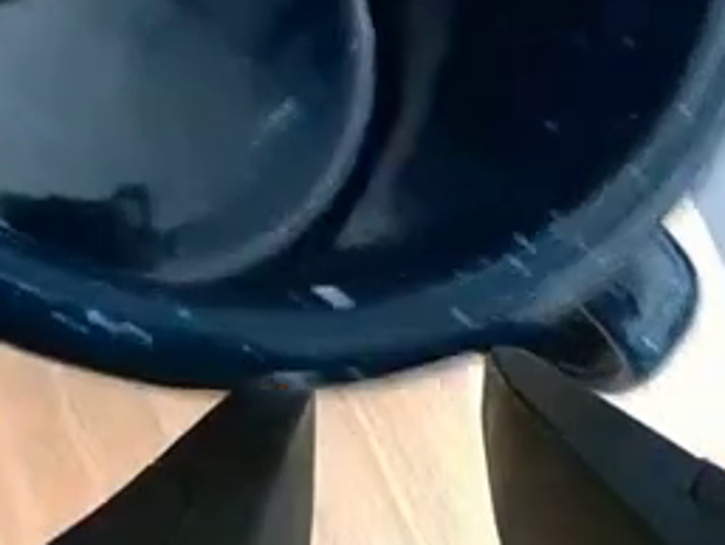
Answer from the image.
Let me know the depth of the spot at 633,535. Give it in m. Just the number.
0.072
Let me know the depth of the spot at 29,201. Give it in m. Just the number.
0.143
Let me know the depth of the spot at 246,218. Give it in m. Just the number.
0.150
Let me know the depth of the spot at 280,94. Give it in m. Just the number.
0.153
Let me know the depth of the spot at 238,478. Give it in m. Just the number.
0.073
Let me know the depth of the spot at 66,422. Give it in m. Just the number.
0.148
